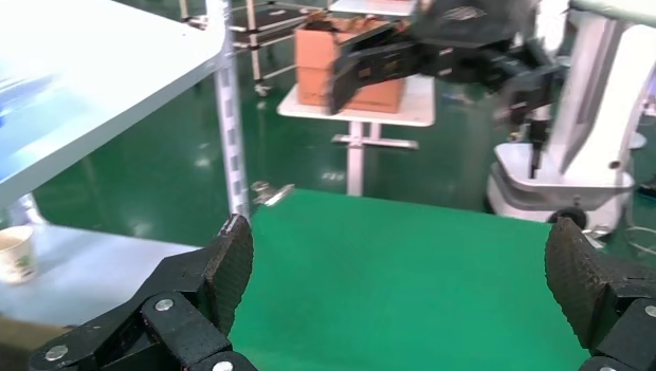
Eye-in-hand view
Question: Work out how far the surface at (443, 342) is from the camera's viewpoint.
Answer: 0.561 meters

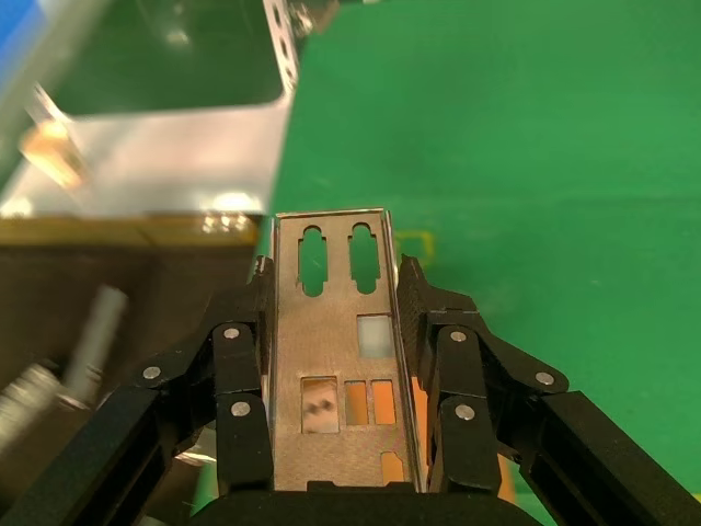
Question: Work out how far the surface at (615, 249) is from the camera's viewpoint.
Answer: 0.429 meters

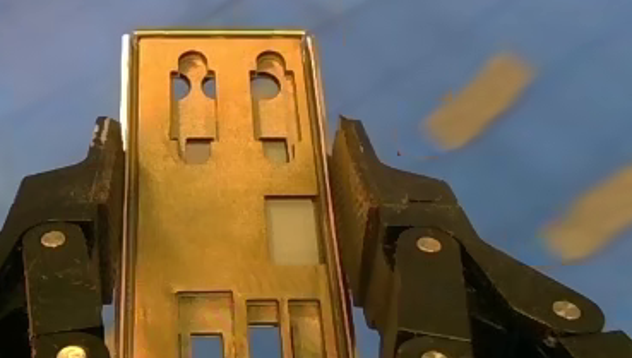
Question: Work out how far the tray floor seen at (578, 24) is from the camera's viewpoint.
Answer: 0.304 meters

